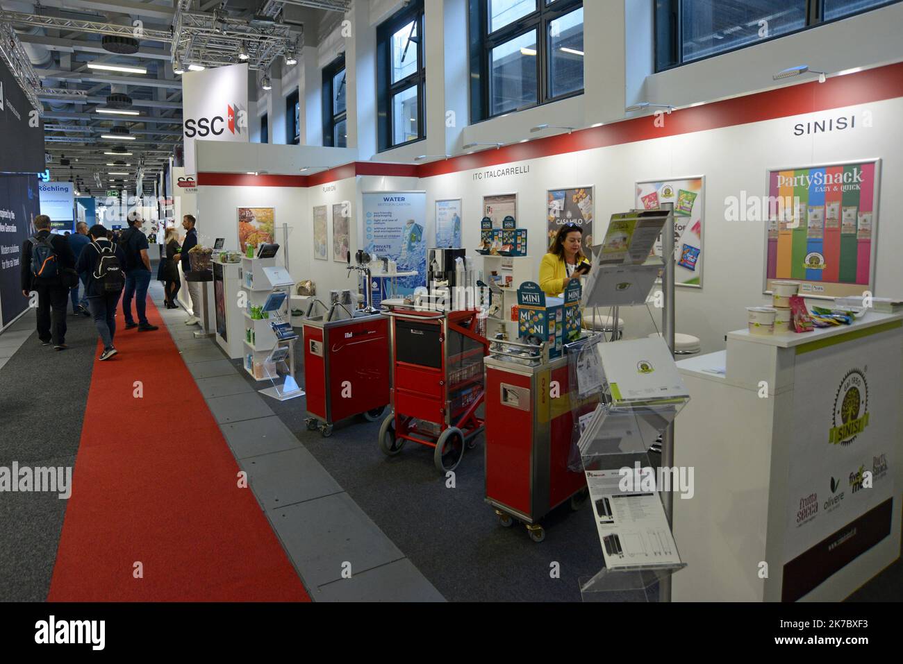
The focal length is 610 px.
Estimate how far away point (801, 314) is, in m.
2.160
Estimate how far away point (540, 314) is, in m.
3.098
